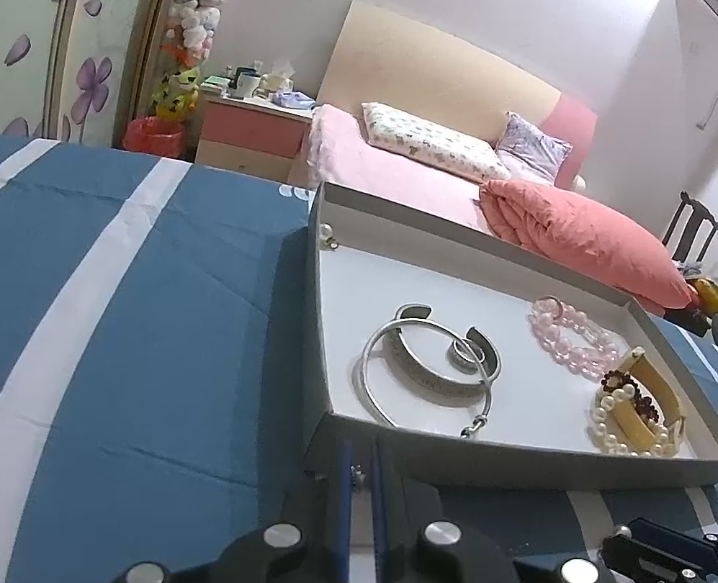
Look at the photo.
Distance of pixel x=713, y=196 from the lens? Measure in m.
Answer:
2.28 metres
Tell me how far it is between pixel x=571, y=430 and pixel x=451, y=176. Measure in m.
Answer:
1.63 metres
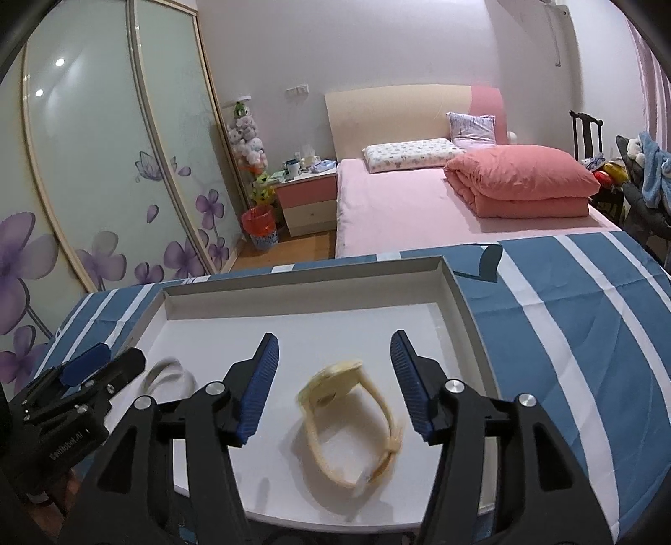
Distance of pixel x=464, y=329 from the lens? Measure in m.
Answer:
0.17 metres
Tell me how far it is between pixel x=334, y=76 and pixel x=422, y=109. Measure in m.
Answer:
0.71 metres
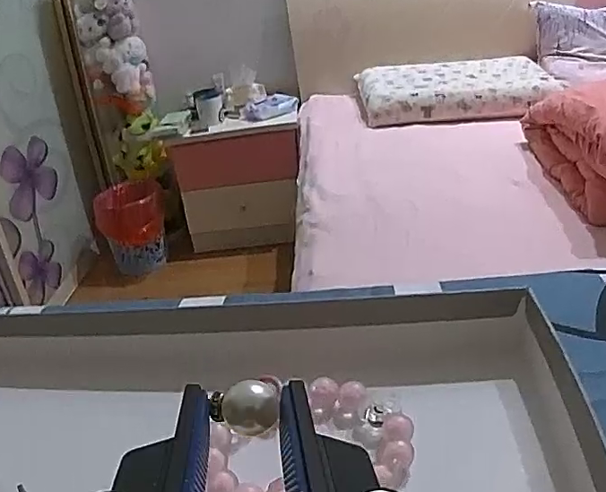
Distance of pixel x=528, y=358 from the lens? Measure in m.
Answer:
0.23 metres
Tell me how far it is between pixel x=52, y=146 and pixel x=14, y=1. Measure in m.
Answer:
0.55 metres
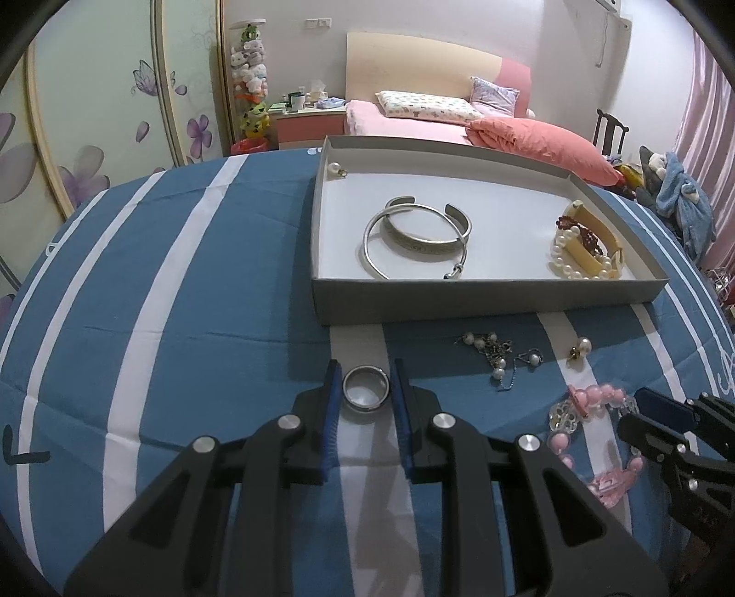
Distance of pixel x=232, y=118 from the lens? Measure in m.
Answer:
1.55 metres
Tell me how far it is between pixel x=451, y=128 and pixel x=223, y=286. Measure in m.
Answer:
1.67 metres
